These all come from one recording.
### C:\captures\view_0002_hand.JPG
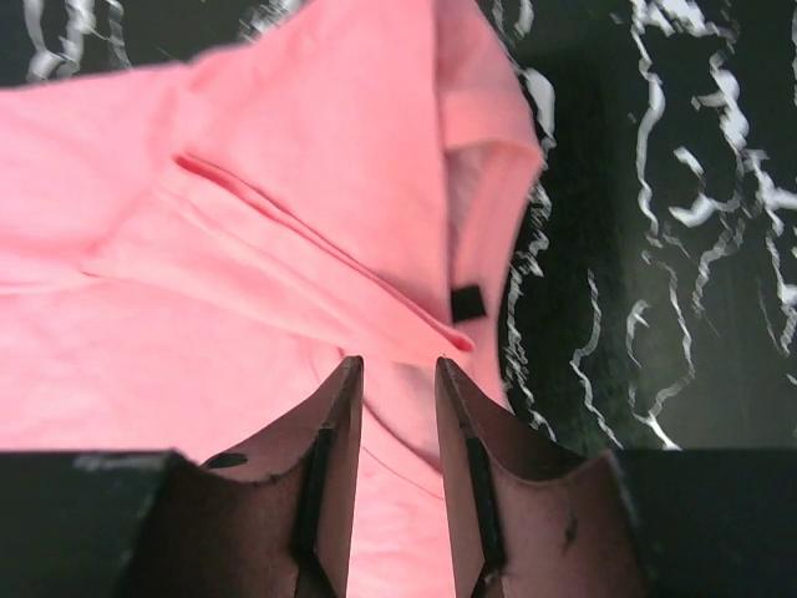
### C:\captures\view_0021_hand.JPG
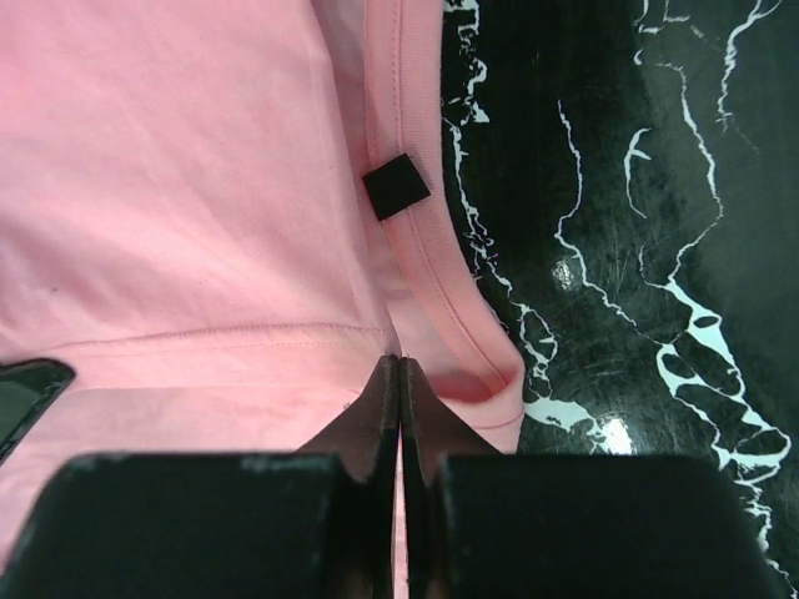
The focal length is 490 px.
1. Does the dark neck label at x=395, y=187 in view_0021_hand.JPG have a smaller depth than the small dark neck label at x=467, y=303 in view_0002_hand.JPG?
yes
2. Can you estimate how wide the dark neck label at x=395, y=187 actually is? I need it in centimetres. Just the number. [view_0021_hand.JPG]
1.9
